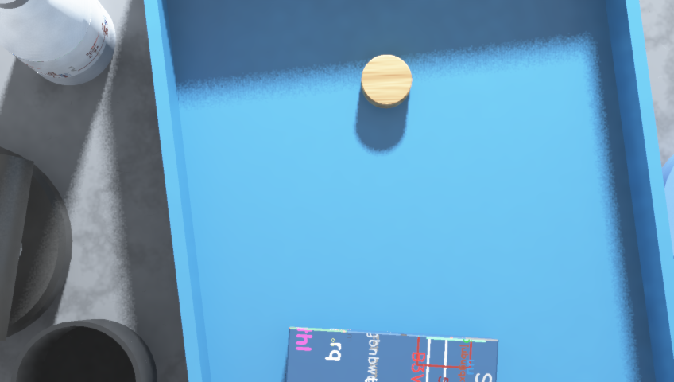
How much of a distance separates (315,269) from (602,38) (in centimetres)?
23.9

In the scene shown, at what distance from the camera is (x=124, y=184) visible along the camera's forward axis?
1141 mm

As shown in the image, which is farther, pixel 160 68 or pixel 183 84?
pixel 183 84

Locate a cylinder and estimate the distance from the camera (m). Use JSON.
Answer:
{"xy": [386, 81], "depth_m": 1.121}

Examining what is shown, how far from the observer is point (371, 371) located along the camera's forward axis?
1.068 metres

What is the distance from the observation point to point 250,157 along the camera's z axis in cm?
113.9

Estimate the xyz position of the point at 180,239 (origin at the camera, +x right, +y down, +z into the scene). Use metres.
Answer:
(-0.095, 0.030, 1.064)

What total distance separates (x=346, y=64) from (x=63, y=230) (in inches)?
8.29

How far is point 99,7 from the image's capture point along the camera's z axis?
42.58 inches

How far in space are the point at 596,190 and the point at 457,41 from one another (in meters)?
0.132

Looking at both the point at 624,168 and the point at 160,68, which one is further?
the point at 624,168

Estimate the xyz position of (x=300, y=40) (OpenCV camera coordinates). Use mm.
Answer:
(-24, -98, 1143)

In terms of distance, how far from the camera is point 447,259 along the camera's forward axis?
44.68 inches

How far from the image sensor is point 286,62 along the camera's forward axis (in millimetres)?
1142

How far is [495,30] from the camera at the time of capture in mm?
1144

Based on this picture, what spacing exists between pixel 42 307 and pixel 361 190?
0.710ft

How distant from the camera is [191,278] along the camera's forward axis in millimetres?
1076
